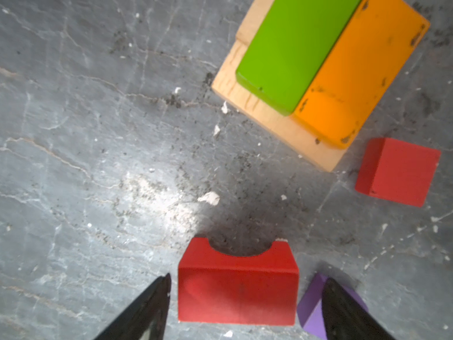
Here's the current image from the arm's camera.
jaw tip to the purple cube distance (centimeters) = 5.3
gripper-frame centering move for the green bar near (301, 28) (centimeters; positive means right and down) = (2.4, -10.2)
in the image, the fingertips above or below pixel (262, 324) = above
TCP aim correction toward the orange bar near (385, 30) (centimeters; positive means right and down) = (5.8, -10.1)
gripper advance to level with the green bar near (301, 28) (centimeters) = 3.4
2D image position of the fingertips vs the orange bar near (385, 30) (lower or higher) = lower
